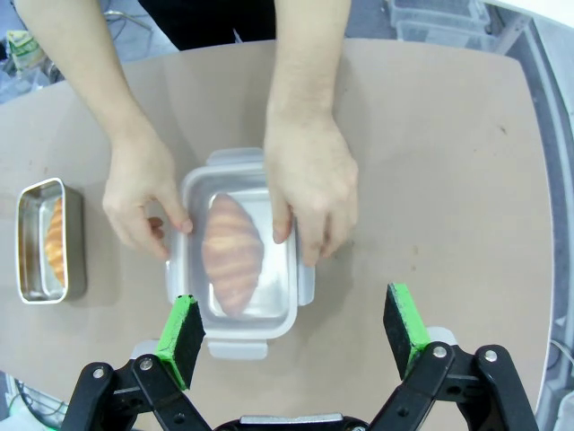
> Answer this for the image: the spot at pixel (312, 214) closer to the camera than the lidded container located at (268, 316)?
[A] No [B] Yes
[B] Yes
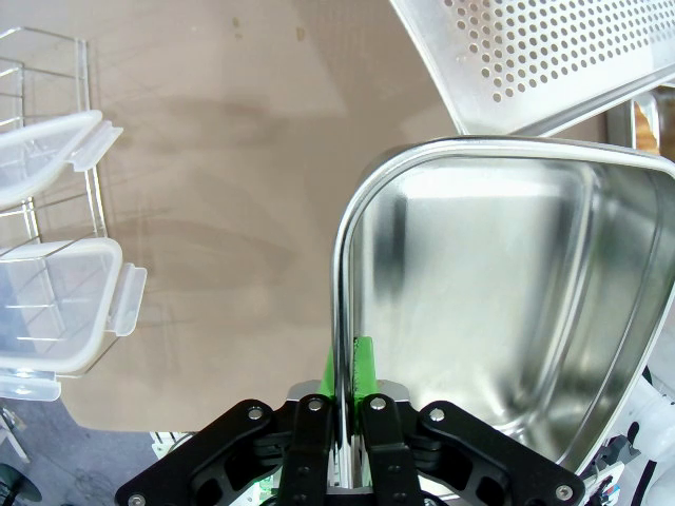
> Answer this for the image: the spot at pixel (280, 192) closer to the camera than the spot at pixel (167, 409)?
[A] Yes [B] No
[A] Yes
